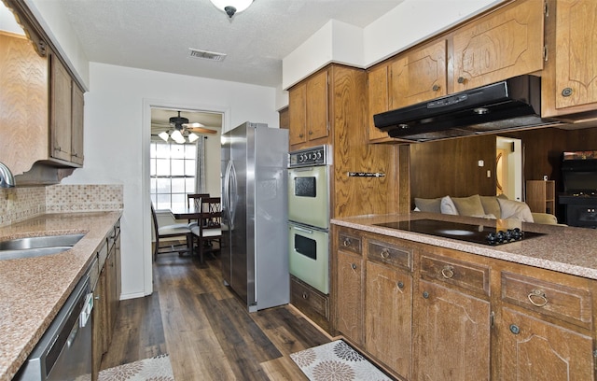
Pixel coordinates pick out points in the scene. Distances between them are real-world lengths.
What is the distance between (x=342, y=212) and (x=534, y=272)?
1420mm

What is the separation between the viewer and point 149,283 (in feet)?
11.2

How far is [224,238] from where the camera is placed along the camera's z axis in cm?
370

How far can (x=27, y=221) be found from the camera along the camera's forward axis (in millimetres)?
2438

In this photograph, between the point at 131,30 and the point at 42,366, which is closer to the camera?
the point at 42,366

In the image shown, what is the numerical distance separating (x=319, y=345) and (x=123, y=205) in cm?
246

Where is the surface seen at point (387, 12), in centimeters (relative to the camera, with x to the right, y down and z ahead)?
(66, -131, 231)

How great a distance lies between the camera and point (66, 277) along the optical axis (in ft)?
3.47

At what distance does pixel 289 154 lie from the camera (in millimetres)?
3006

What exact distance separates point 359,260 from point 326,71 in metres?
1.50

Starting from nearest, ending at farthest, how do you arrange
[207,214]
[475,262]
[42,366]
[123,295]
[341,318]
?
[42,366]
[475,262]
[341,318]
[123,295]
[207,214]

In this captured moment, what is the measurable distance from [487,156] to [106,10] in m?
4.72

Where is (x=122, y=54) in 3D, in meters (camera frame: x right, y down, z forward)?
(-1.70, -1.31, 3.02)

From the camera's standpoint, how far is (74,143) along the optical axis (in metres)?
2.70

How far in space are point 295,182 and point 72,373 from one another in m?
2.14

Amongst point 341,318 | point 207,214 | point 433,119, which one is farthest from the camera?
point 207,214

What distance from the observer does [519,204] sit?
340 centimetres

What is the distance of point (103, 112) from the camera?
326 centimetres

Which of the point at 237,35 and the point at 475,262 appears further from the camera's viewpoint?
the point at 237,35

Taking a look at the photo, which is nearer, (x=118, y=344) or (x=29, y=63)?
(x=29, y=63)

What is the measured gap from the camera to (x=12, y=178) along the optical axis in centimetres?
122

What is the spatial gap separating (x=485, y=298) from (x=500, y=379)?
325 millimetres

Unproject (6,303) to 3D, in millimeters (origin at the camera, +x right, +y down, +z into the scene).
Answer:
(-788, 306, 845)
